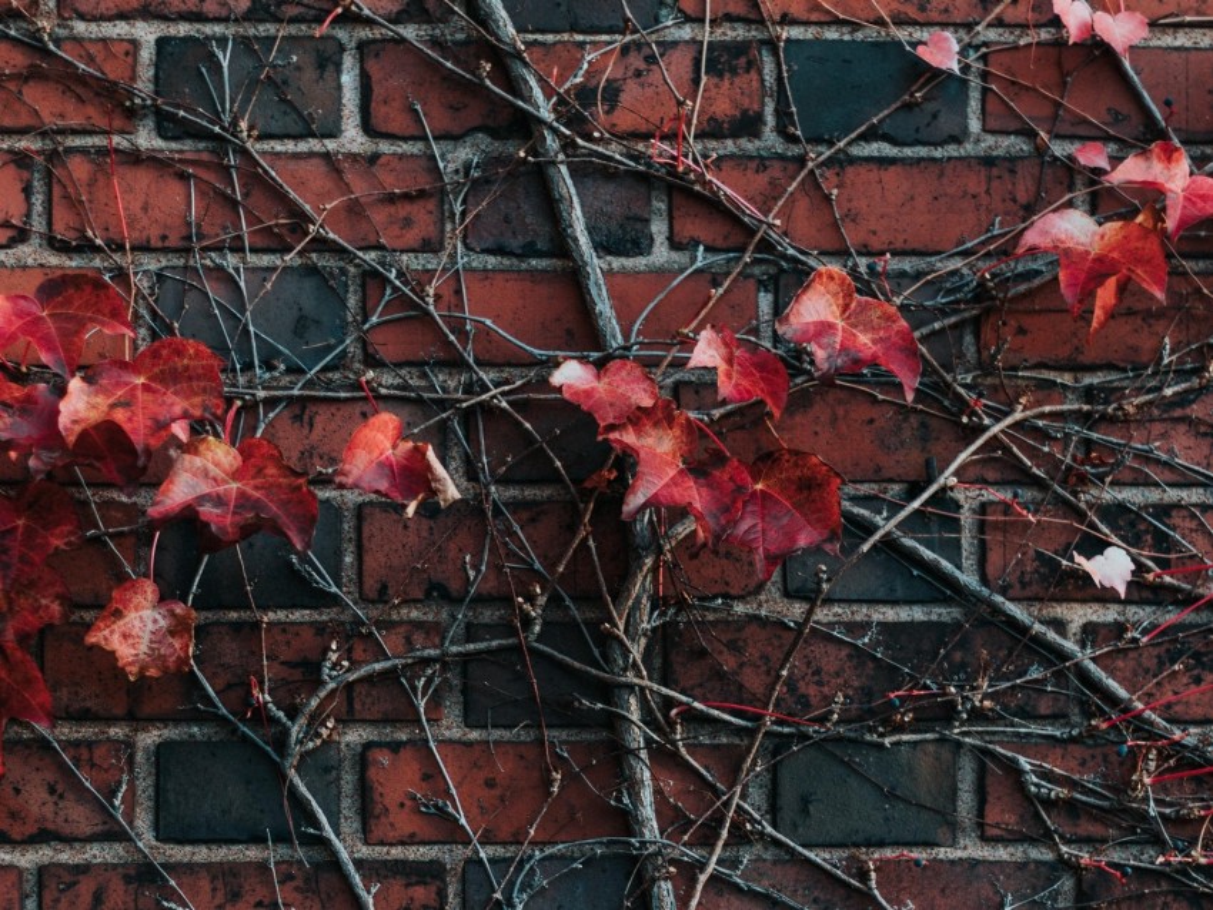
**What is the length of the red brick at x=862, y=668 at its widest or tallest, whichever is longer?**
8.6 inches

